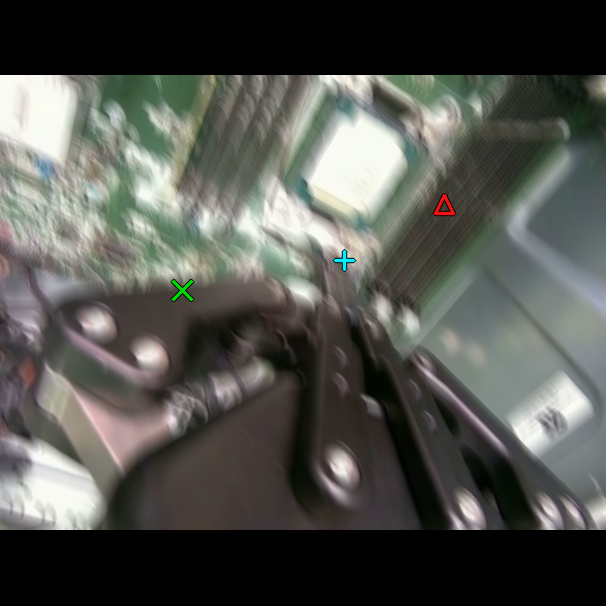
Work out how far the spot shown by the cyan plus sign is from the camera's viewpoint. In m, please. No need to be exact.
0.22 m
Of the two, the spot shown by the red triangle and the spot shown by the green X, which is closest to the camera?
the spot shown by the green X
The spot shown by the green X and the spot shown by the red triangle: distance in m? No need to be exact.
0.17 m
